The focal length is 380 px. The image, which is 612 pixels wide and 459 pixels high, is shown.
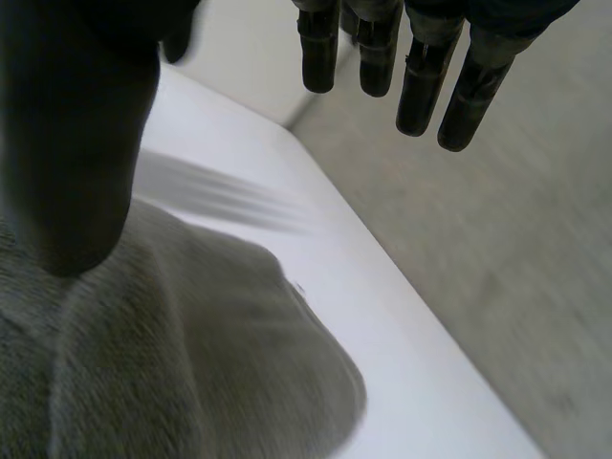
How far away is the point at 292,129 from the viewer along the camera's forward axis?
0.96 metres

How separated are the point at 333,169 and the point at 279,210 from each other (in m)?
0.34

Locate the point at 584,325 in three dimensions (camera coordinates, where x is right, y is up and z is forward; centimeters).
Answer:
(39.8, -14.0, 52.7)

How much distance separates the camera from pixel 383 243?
746 millimetres

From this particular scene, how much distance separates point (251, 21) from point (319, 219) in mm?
419

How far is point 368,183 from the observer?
2.599 feet

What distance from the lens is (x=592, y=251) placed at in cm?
53.4

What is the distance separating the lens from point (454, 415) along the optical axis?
0.46 meters

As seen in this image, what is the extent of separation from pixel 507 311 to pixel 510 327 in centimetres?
2.5

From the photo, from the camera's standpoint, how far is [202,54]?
725mm

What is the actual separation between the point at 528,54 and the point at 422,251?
1.236ft

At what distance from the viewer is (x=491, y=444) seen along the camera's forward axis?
1.536 feet

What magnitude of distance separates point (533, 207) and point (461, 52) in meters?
0.33

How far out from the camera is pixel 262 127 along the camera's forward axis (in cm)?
81.9

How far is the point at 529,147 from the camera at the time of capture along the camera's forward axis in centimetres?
60.6

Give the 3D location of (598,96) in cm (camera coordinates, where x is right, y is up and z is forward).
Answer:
(44.1, 19.4, 55.7)

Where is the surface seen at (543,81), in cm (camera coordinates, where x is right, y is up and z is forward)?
(39.2, 23.5, 60.6)

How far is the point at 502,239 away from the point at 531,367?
0.20 m
